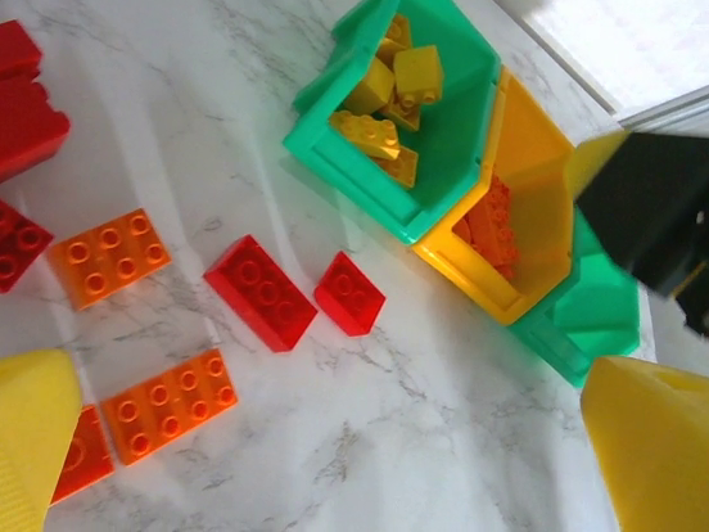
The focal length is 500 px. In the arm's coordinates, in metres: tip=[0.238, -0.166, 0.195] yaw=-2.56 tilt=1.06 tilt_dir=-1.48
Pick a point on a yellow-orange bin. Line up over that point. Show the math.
Yellow-orange bin: at (545, 159)
Spot straight below the gripper: (70, 391)
Gap right in the image ≈ 0.364 m
Gap up in the image ≈ 0.217 m
Image right, in the arm's axes = (cos(yaw), sin(yaw)) = (cos(-2.56), sin(-2.56)) = (-0.836, -0.549)
Image up, in the arm's axes = (-sin(yaw), cos(yaw)) = (0.549, -0.836)
Move = gap right * image right + gap up * image up = 0.364 * (-0.836, -0.549) + 0.217 * (0.549, -0.836) = (-0.185, -0.381) m
New position = tip + move = (0.238, -0.166) + (-0.185, -0.381) = (0.053, -0.547) m
Distance to move = sqrt((-0.185)^2 + (-0.381)^2) = 0.424 m
Lined up before moving (within 0.02 m)? 0.424 >= 0.02, so no
